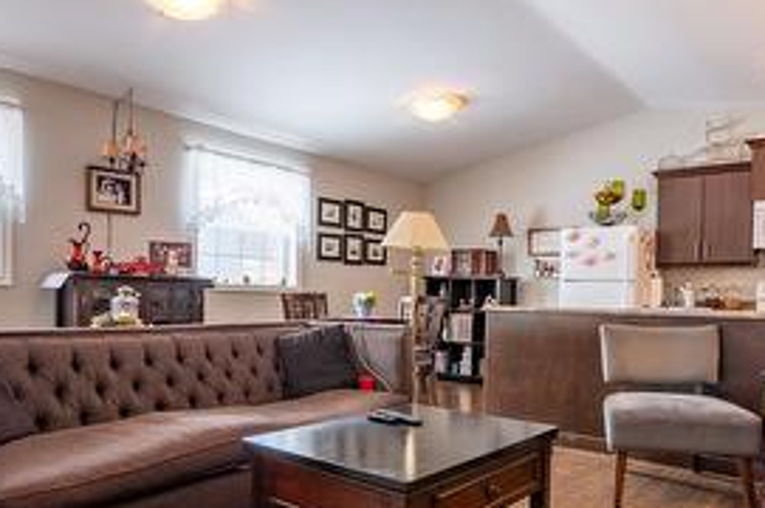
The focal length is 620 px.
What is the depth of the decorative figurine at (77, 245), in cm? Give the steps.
Endpoints: (80, 220), (76, 271)
Real size ≈ 33.7 cm
Apparent size = sqrt((80 - 76)^2 + (271 - 220)^2) = 51 px
Distance from the camera = focal length * real size / apparent size = 620 * 33.7 / 51 = 409.7 cm
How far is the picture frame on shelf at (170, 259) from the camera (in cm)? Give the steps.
Endpoints: (148, 257), (193, 257)
Real size ≈ 34.4 cm
Apparent size = 193 - 148 = 45 px
Distance from the camera = focal length * real size / apparent size = 620 * 34.4 / 45 = 474.0 cm
